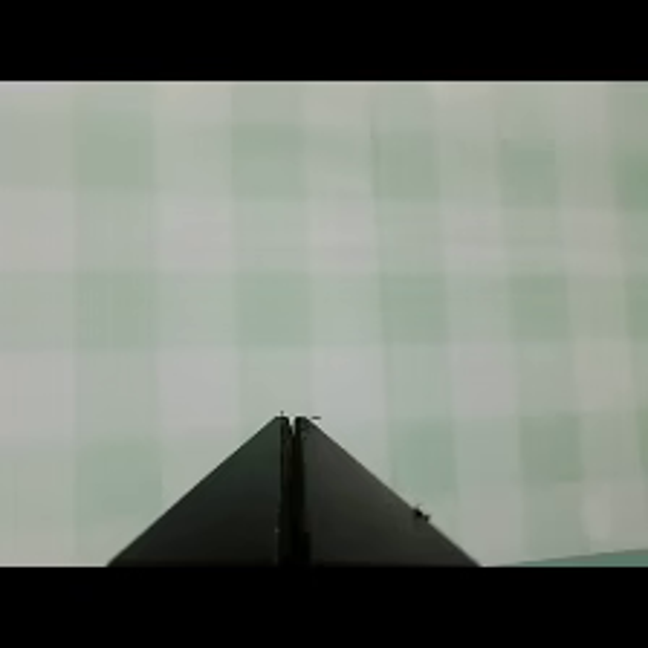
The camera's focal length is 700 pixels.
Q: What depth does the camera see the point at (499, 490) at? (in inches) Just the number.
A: 14.9
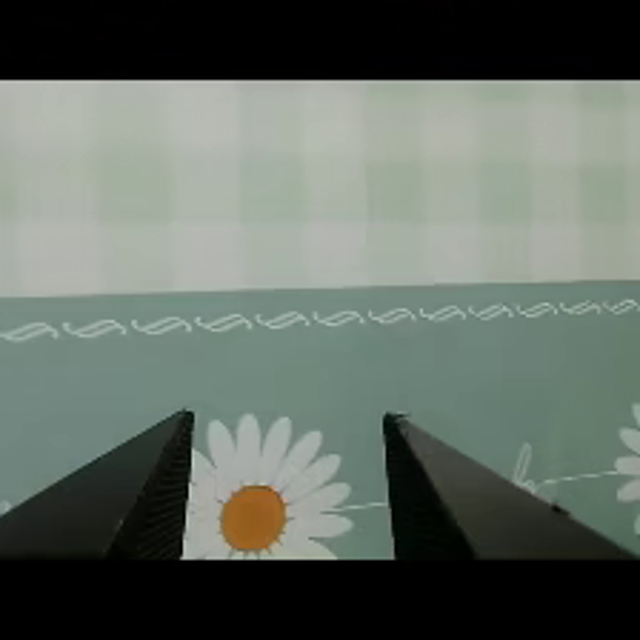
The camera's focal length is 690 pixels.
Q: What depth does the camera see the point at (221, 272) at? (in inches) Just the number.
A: 15.2
